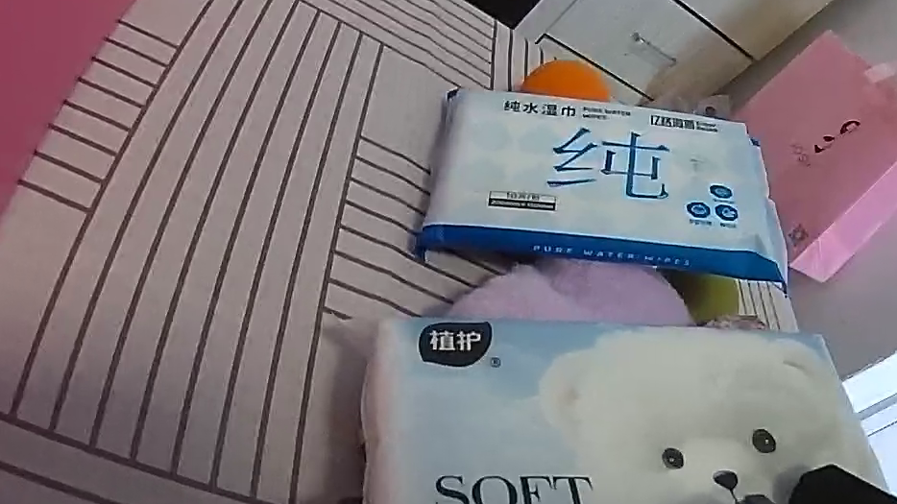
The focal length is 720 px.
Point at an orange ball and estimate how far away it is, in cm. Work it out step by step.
Pixel: (574, 80)
Endpoints: (529, 74), (606, 83)
Size in pixels = sqrt((606 - 529)^2 + (83 - 74)^2) = 78 px
Actual size: about 3.3 cm
Depth = focal length * actual size / size in pixels = 720 * 3.3 / 78 = 30.5 cm
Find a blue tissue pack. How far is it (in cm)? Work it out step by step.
Pixel: (532, 176)
Endpoints: (434, 170), (768, 198)
Size in pixels = sqrt((768 - 434)^2 + (198 - 170)^2) = 335 px
Actual size: about 11.8 cm
Depth = focal length * actual size / size in pixels = 720 * 11.8 / 335 = 25.4 cm
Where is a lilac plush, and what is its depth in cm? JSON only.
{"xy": [553, 288], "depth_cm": 21.9}
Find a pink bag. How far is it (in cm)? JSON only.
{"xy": [846, 145], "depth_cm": 88.7}
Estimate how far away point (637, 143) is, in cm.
25.3
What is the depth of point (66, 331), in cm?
13.9
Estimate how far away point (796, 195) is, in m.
0.926
